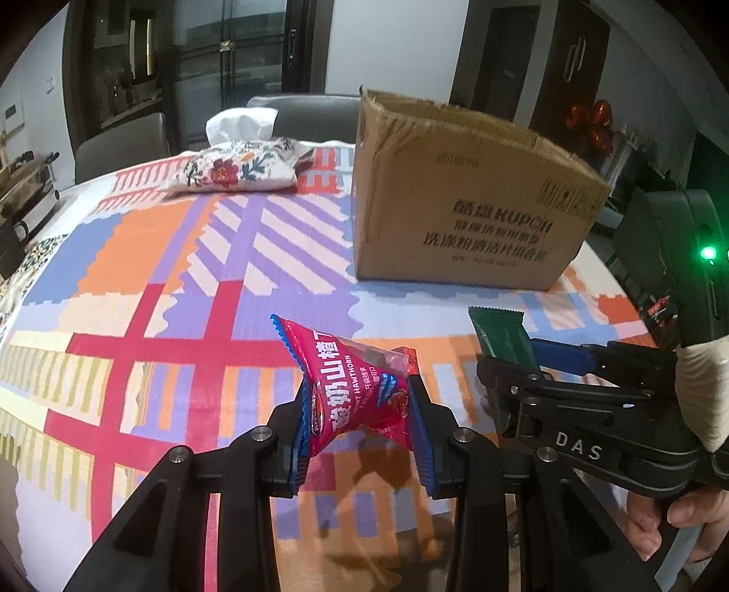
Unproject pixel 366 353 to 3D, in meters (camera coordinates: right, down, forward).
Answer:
(0.001, 0.024, 0.118)

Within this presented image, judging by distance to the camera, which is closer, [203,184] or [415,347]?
[415,347]

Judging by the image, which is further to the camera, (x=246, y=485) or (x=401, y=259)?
(x=401, y=259)

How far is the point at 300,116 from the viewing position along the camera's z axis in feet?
1.850

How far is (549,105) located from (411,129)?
2651 mm

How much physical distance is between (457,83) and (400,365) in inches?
161.44

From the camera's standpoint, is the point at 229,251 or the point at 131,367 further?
the point at 229,251

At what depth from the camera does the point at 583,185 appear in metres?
0.180

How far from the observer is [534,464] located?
59mm

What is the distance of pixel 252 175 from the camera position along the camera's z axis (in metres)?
0.342

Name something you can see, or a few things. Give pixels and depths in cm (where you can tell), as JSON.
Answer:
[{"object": "green pack", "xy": [502, 335], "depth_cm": 17.1}, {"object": "cream sleeve", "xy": [710, 393]}, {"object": "floral pouch", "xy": [236, 167], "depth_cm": 33.7}, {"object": "tablecloth", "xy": [158, 282], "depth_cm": 23.5}]

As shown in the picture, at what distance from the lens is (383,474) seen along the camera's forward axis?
150 millimetres

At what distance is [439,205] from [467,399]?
0.147 m

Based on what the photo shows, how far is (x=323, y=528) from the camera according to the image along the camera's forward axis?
0.401ft

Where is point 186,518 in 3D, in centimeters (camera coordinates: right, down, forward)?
(-4.2, 5.2, 4.1)

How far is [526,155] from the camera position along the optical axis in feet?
0.549

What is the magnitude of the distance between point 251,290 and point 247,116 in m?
0.286

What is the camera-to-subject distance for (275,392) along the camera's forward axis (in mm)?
180
